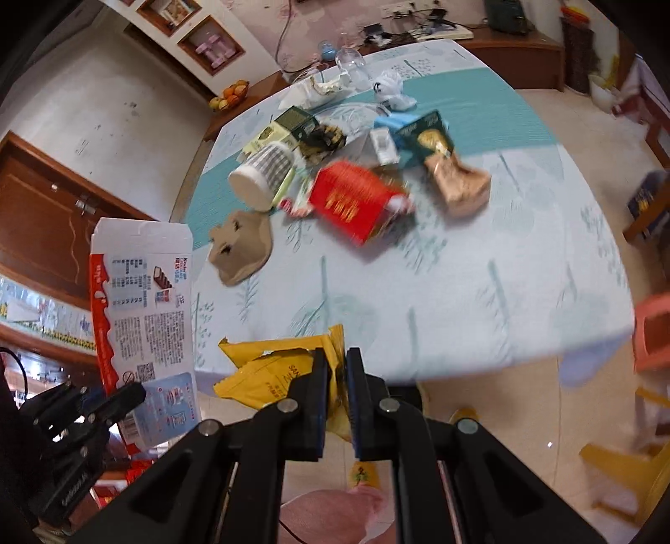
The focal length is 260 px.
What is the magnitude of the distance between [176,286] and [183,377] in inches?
2.83

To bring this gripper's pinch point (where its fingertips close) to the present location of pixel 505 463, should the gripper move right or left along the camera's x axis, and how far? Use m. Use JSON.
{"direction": "right", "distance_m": 0.047}

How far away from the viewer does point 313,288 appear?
0.266m

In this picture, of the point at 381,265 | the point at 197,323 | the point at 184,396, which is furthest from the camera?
the point at 197,323

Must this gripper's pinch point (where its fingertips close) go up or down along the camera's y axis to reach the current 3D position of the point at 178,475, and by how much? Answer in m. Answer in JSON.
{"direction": "down", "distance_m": 0.017}

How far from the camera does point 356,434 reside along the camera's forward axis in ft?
0.237

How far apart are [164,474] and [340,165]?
0.855 ft

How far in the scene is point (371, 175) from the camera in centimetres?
22.3

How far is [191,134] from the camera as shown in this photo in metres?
2.144

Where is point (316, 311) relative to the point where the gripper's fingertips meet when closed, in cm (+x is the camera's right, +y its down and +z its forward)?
(-2.1, -1.3, 12.7)

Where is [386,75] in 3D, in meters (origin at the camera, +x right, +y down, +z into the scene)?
(0.070, -0.297, 0.261)

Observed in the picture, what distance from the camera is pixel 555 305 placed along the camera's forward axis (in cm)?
15.5

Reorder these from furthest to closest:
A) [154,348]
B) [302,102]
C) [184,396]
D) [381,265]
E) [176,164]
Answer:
[176,164], [302,102], [381,265], [184,396], [154,348]

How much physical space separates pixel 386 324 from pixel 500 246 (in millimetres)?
127

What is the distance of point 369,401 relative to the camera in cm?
8.5

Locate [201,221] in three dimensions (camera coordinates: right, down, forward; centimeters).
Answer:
(-25.4, -12.4, 42.5)

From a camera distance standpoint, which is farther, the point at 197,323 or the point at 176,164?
the point at 176,164

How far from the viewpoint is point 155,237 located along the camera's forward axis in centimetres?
14.0

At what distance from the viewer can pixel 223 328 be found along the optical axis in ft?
1.015

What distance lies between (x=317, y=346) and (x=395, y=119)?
279 mm

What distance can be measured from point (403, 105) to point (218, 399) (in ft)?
4.549

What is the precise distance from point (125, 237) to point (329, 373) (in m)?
0.154

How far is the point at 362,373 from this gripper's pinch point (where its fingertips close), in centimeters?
3.0

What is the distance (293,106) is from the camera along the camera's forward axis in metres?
0.368

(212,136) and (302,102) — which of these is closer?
(302,102)

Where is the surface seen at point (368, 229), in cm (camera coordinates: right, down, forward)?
(2.8, -5.0, 21.8)
